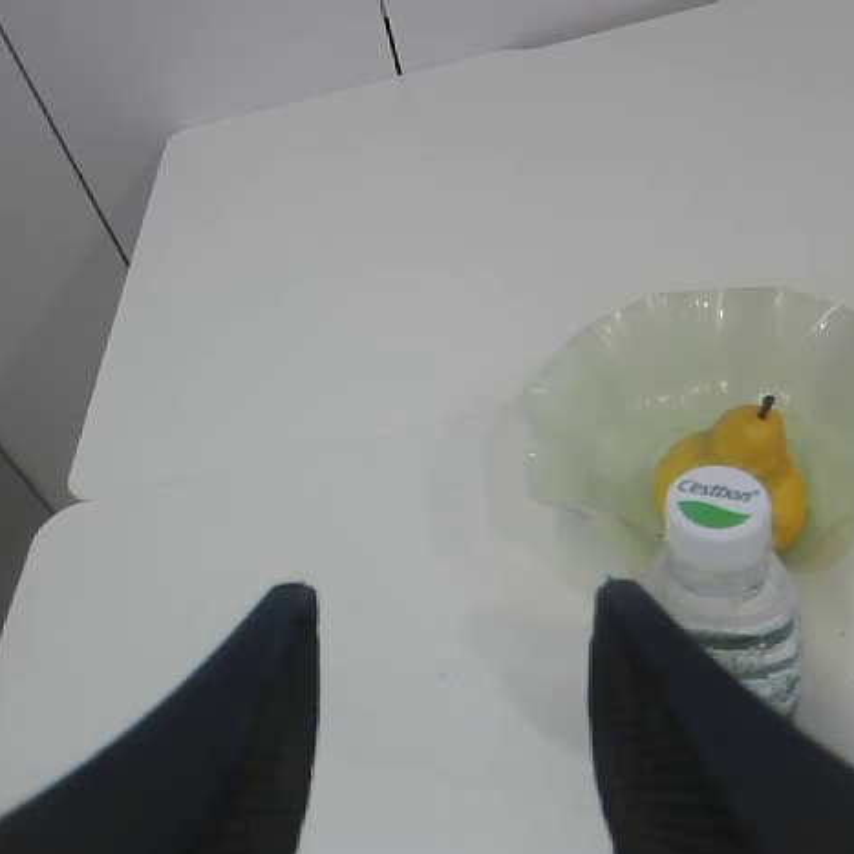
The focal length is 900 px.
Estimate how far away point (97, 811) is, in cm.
6.9
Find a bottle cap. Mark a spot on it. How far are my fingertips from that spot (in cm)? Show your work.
Where the fingertips would meet: at (453, 646), depth: about 12.0 cm
Bottle cap: at (717, 507), depth: about 28.3 cm
Ahead = object depth - fingertip depth = 28.3 - 12.0 = 16.3 cm
Right of the fingertips: about 8.6 cm
Down from the fingertips: about -0.1 cm
Distance = sqrt(ahead^2 + right^2 + down^2) = sqrt(16.3^2 + 8.6^2 + (-0.1)^2) = 18.4 cm
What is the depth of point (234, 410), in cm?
66.2
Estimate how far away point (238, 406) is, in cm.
66.4
